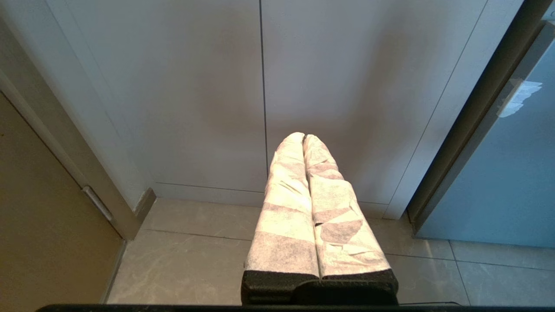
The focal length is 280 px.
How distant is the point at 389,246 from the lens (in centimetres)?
104.9

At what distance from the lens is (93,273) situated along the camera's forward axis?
2.721 feet

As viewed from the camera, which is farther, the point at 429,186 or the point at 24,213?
the point at 429,186

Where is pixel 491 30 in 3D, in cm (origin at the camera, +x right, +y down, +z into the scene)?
(45.4, -27.3, 59.2)

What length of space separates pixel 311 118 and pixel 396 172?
1.180 feet

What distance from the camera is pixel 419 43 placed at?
2.048 feet

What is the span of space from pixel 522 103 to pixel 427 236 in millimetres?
600

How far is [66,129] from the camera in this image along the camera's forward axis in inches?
26.73

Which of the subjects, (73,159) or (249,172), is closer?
(73,159)

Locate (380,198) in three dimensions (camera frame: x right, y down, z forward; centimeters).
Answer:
(38.3, 14.4, 104.6)

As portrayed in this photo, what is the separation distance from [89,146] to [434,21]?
90.4cm

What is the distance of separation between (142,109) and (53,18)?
11.17 inches

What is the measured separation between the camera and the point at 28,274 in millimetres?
602

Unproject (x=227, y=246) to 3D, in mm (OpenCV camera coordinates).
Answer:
(-186, 324, 1054)

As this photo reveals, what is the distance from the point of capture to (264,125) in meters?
0.843

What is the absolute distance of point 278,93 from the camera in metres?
0.759

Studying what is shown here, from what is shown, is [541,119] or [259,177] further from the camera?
[259,177]

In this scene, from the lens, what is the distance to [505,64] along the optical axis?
63.0 centimetres

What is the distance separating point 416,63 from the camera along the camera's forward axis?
0.658m

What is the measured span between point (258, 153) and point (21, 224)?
0.607 meters

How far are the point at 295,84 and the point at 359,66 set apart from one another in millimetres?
164
